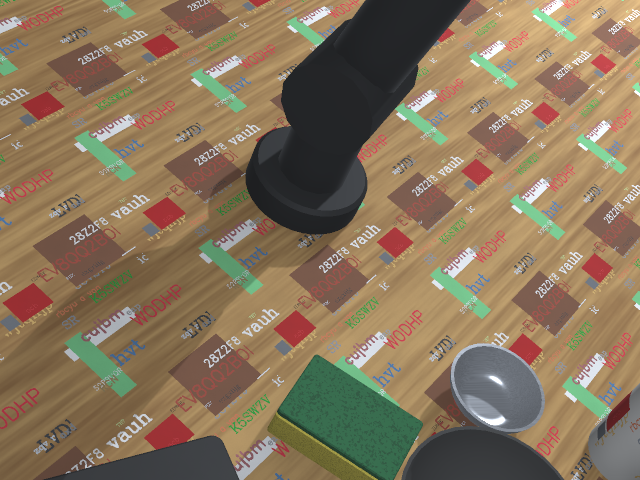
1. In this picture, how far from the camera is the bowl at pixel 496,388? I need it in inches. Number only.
38.3
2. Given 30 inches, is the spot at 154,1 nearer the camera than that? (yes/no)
No.
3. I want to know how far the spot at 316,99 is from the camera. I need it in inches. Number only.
36.1
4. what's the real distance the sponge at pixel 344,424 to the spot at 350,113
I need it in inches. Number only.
10.1
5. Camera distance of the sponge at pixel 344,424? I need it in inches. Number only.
33.8
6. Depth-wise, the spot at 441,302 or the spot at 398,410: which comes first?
spot at 398,410
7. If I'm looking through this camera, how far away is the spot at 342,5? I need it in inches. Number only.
50.0
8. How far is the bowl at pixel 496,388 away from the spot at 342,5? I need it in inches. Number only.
20.6
